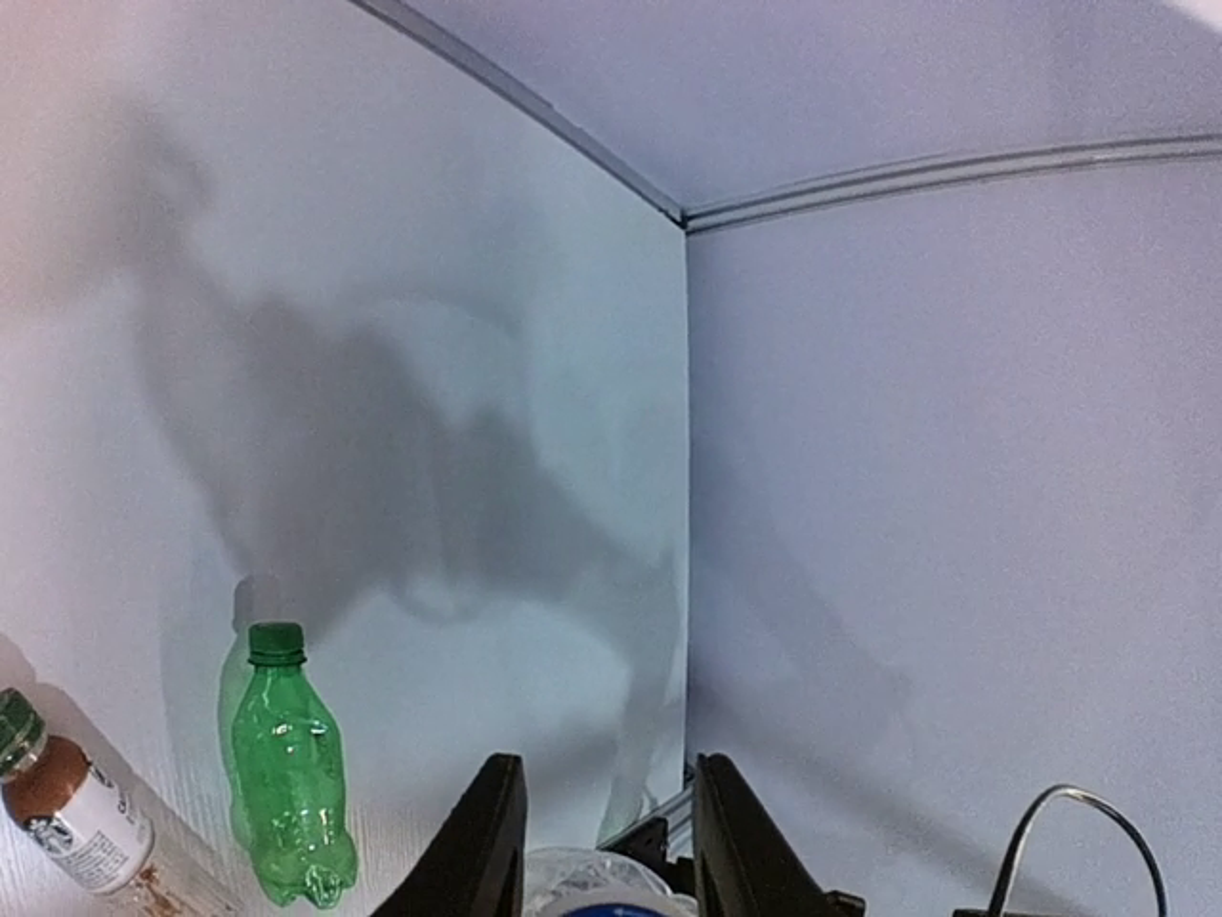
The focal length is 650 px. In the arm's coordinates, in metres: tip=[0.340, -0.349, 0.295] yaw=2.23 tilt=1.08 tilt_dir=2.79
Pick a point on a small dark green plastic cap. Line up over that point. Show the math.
Small dark green plastic cap: pixel (277, 640)
Where the gripper would land: (101, 572)
Error right in the picture ~ 0.082 m
Error up in the picture ~ -0.034 m
Picture right, in the arm's axes = (cos(yaw), sin(yaw)) = (cos(2.23), sin(2.23)) = (-0.612, 0.790)
Picture up, in the arm's axes = (-sin(yaw), cos(yaw)) = (-0.790, -0.612)
Move = error right * picture right + error up * picture up = 0.082 * (-0.612, 0.790) + (-0.034) * (-0.790, -0.612) = (-0.023, 0.086) m
Goal = tip + move = (0.340, -0.349) + (-0.023, 0.086) = (0.317, -0.263) m
Length of the move = sqrt((-0.023)**2 + 0.086**2) = 0.089 m
Lined up to begin with (within 0.02 m)? 0.089 >= 0.02, so no
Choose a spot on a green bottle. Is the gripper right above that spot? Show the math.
Green bottle: pixel (287, 736)
Where the gripper would land: (101, 572)
Error right in the picture ~ 0.078 m
Error up in the picture ~ -0.084 m
Picture right, in the arm's axes = (cos(yaw), sin(yaw)) = (cos(2.23), sin(2.23)) = (-0.612, 0.790)
Picture up, in the arm's axes = (-sin(yaw), cos(yaw)) = (-0.790, -0.612)
Move = error right * picture right + error up * picture up = 0.078 * (-0.612, 0.790) + (-0.084) * (-0.790, -0.612) = (0.019, 0.113) m
Goal = tip + move = (0.340, -0.349) + (0.019, 0.113) = (0.359, -0.236) m
Length of the move = sqrt(0.019**2 + 0.113**2) = 0.115 m
Lined up (within 0.02 m)? 0.115 >= 0.02, so no
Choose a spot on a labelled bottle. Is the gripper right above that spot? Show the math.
Labelled bottle: pixel (111, 841)
Where the gripper would land: (101, 572)
Error right in the picture ~ -0.028 m
Error up in the picture ~ -0.114 m
Picture right, in the arm's axes = (cos(yaw), sin(yaw)) = (cos(2.23), sin(2.23)) = (-0.612, 0.790)
Picture up, in the arm's axes = (-sin(yaw), cos(yaw)) = (-0.790, -0.612)
Move = error right * picture right + error up * picture up = -0.028 * (-0.612, 0.790) + (-0.114) * (-0.790, -0.612) = (0.107, 0.048) m
Goal = tip + move = (0.340, -0.349) + (0.107, 0.048) = (0.447, -0.301) m
Length of the move = sqrt(0.107**2 + 0.048**2) = 0.117 m
Lined up (within 0.02 m)? 0.117 >= 0.02, so no
